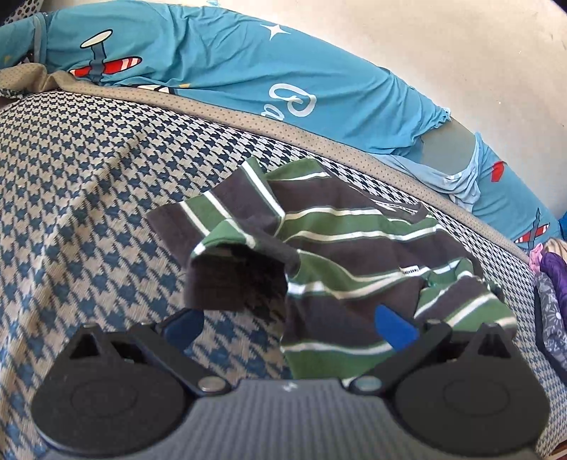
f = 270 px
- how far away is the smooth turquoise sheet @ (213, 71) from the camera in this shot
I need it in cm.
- 34.3 cm
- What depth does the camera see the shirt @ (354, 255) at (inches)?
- 10.2 in
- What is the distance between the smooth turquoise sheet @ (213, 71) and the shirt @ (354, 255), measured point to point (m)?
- 0.353 m
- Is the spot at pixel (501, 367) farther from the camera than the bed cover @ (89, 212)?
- no
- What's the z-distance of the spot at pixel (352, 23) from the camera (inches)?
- 14.0 in
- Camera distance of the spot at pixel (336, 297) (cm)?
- 18.2 cm
